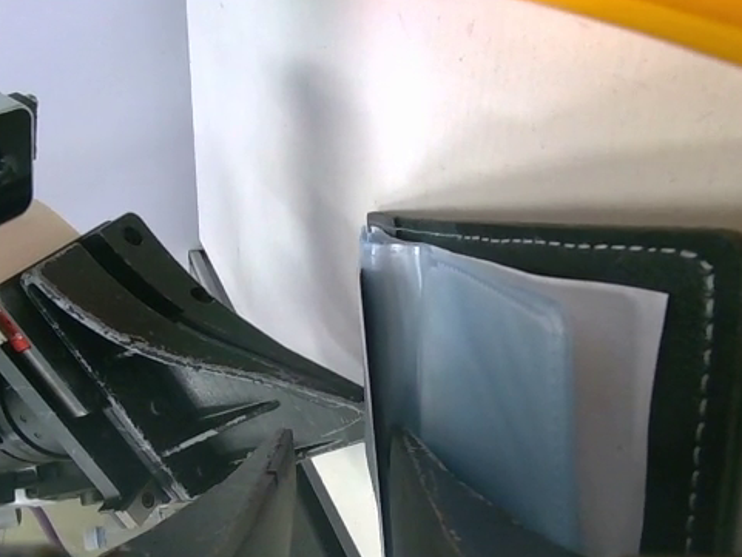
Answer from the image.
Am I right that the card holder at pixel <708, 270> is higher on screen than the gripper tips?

yes

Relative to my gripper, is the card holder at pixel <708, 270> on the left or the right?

right

